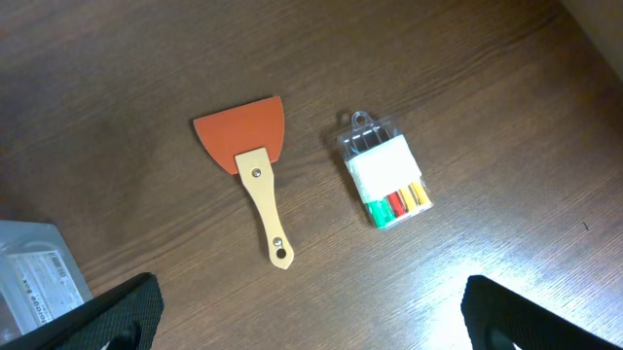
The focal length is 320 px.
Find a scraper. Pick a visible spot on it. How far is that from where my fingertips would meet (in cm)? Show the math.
Where the fingertips would meet: pixel (307, 289), depth: about 9.5 cm
Scraper: pixel (238, 131), depth: about 34.6 cm
Ahead = object depth - fingertip depth = 34.6 - 9.5 = 25.1 cm
Right of the fingertips: about -7.6 cm
Down from the fingertips: about -8.1 cm
Distance = sqrt(ahead^2 + right^2 + down^2) = sqrt(25.1^2 + (-7.6)^2 + (-8.1)^2) = 27.4 cm
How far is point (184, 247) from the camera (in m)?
0.34
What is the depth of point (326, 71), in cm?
37.9
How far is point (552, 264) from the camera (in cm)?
35.6
